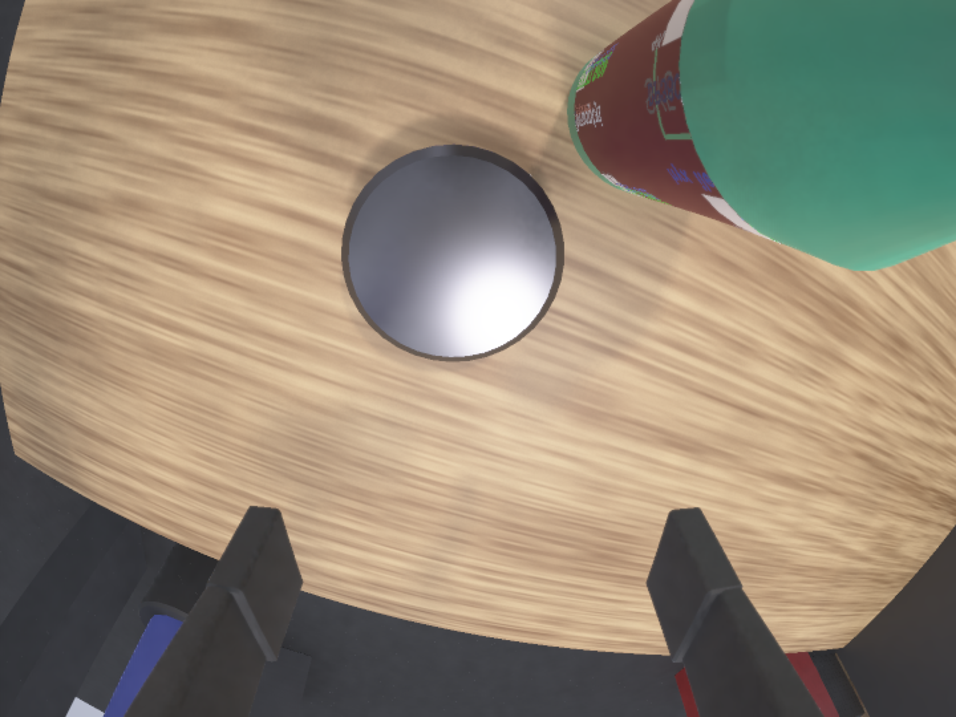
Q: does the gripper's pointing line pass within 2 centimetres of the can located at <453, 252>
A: no
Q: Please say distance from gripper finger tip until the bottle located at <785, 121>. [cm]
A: Roughly 9 centimetres.
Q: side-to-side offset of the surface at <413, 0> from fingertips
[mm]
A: It's 26 millimetres to the left.
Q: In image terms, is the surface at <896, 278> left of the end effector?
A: no
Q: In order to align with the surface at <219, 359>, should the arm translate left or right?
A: Left.
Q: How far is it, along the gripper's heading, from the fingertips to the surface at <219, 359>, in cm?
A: About 15 centimetres.
